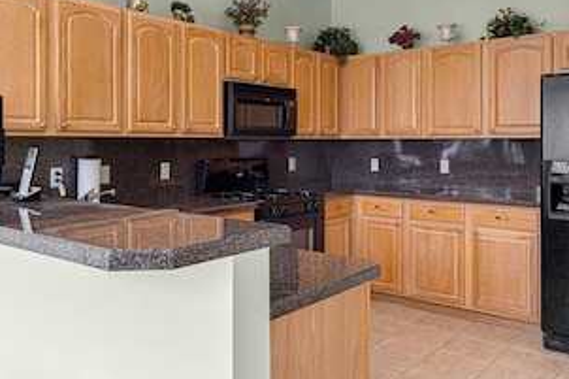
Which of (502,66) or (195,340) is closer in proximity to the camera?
(195,340)

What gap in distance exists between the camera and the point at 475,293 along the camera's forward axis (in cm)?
417

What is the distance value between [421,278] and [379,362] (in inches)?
45.8

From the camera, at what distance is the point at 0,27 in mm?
2549

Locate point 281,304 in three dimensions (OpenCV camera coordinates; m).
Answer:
(-0.01, 0.30, 1.48)

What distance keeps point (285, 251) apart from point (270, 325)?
68 cm

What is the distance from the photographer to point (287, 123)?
4411 mm

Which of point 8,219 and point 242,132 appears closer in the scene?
point 8,219

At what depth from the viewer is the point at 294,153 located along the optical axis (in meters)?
5.14

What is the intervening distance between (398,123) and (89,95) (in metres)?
2.72

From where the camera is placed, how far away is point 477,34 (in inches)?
180

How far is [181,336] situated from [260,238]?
1.08ft

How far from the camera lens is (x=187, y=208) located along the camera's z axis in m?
3.53

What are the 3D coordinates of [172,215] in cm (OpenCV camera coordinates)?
(-34, 7, 162)

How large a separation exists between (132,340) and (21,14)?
6.40ft

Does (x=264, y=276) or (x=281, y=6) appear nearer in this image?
(x=264, y=276)

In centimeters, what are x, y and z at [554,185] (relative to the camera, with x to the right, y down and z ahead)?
(174, -4, 357)

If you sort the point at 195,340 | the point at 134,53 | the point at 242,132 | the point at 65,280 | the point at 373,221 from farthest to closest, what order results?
the point at 373,221 > the point at 242,132 > the point at 134,53 > the point at 65,280 > the point at 195,340

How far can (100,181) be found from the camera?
11.2 feet

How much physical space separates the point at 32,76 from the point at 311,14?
3.16m

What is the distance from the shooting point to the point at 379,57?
4823mm

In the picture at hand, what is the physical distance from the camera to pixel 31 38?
2.67 metres

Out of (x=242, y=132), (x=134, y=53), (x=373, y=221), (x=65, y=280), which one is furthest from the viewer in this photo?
(x=373, y=221)
